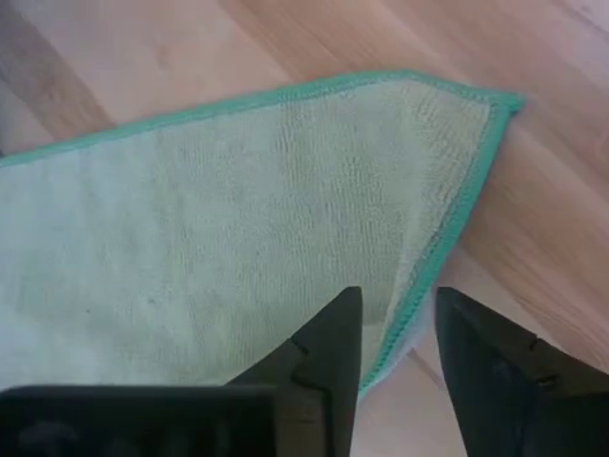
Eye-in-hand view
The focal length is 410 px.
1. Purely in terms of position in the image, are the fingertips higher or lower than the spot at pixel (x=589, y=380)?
The fingertips are higher in the image.
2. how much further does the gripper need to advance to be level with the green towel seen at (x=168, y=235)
4.2 inches in the pointing direction.
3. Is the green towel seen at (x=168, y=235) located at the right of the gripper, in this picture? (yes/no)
no
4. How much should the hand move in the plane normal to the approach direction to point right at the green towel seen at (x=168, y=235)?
Shift 4.4 inches left and 0.9 inches down.
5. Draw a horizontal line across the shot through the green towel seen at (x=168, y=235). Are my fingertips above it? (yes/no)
No.
